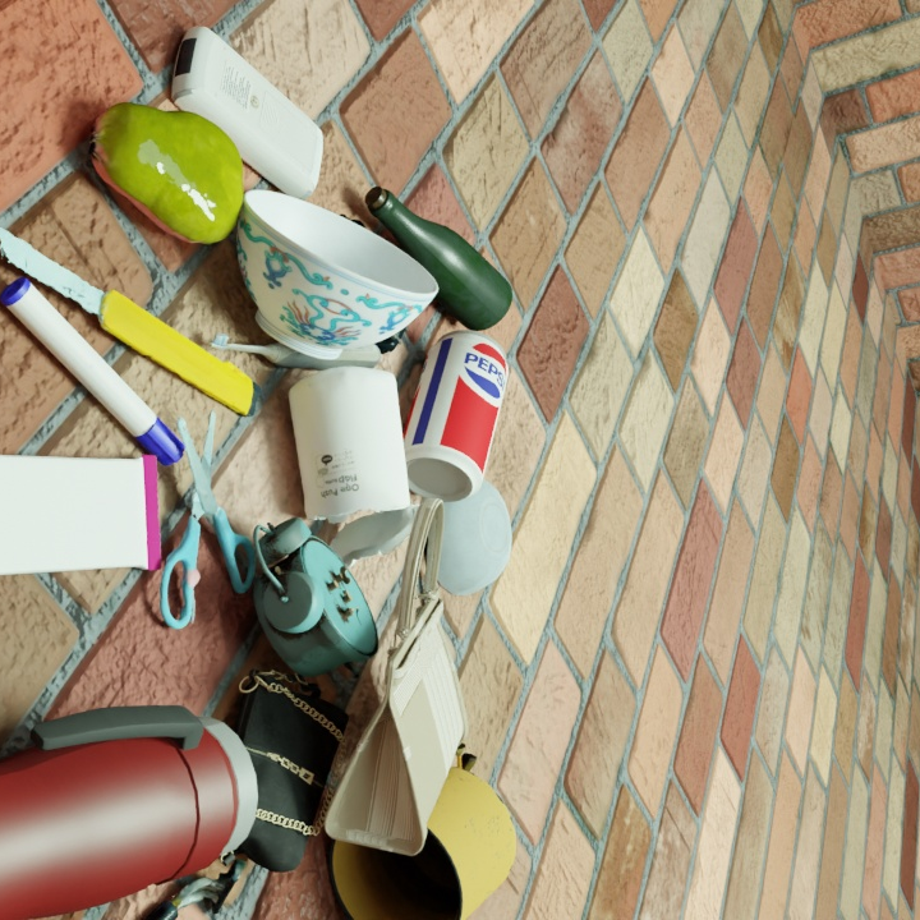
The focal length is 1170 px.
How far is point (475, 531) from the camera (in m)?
0.959
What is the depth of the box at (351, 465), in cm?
82.4
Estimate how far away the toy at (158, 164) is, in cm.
72.9
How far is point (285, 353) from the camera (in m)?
0.820
